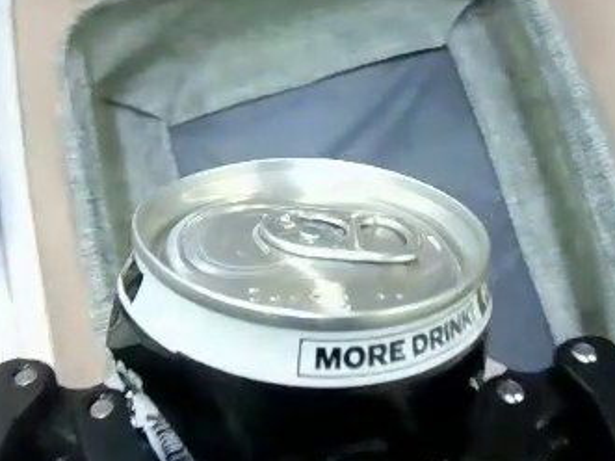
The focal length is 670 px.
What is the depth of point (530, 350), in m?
0.31
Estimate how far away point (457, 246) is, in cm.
11.3
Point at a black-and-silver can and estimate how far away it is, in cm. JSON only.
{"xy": [303, 309], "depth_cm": 9.9}
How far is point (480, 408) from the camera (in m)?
0.10
